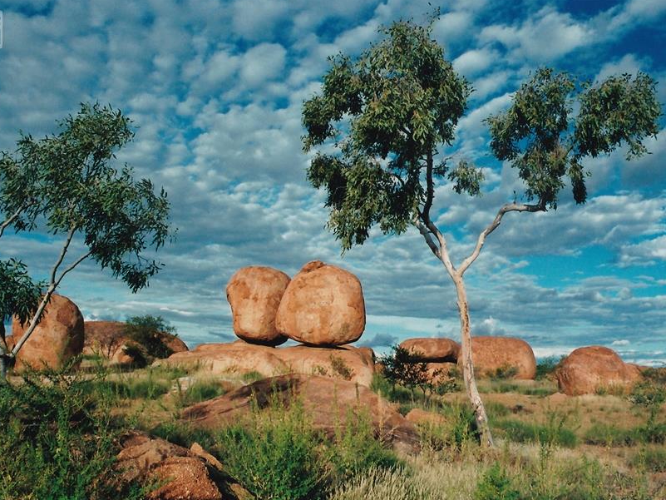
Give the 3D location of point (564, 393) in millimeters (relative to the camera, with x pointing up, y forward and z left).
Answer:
(-7136, 28865, -11505)

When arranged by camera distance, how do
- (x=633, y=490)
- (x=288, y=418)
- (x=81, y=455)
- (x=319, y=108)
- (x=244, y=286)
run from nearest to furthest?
(x=81, y=455) → (x=288, y=418) → (x=633, y=490) → (x=319, y=108) → (x=244, y=286)

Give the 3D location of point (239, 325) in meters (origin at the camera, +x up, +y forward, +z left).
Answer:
(-3.77, 28.78, 4.65)

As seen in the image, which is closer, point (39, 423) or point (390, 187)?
point (39, 423)

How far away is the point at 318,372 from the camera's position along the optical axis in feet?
78.3

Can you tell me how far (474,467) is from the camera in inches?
386

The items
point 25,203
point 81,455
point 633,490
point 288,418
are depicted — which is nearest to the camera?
point 81,455

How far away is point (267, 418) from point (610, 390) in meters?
25.0

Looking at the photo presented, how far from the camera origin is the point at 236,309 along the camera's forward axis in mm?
28939

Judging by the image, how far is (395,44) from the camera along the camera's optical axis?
1714cm

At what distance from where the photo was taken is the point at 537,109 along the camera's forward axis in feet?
58.0

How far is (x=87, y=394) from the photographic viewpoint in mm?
6906

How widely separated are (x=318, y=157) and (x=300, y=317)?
10.0 m

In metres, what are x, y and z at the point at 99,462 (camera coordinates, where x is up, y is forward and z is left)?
(-2.19, 5.91, 2.40)

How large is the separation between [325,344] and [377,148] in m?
12.2

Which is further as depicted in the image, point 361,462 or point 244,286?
point 244,286

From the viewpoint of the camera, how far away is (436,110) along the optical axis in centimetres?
1723

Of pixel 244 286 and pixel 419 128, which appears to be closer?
pixel 419 128

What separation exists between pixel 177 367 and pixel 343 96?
13.4 metres

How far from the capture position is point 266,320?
28.4 meters

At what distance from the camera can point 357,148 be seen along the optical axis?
686 inches

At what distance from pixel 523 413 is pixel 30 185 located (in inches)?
711

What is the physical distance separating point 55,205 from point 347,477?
10.9 meters
